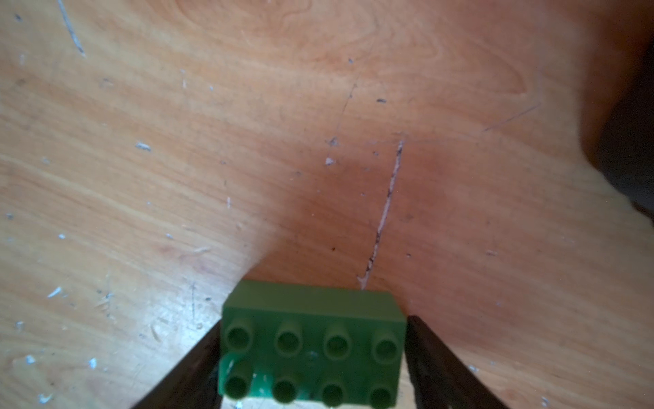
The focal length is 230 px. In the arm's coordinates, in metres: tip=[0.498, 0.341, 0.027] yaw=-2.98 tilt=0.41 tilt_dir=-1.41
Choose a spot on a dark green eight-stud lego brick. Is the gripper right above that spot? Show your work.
Dark green eight-stud lego brick: at (313, 340)
Spot straight below the gripper: (322, 331)
Offset right in the image ~ -0.003 m
Offset up in the image ~ 0.008 m (measured in the arm's xy plane; from this camera angle, the point appears below the landing spot)
Image right, in the arm's axes = (cos(yaw), sin(yaw)) = (cos(-2.98), sin(-2.98)) = (-0.987, -0.161)
Image up, in the arm's axes = (-sin(yaw), cos(yaw)) = (0.161, -0.987)
Move = offset right * image right + offset up * image up = -0.003 * (-0.987, -0.161) + 0.008 * (0.161, -0.987) = (0.004, -0.007) m
Goal = tip + move = (0.498, 0.341) + (0.004, -0.007) = (0.502, 0.334) m
Distance to move = sqrt(0.004**2 + (-0.007)**2) = 0.008 m
Lined up (within 0.02 m)? 0.008 < 0.02, so yes
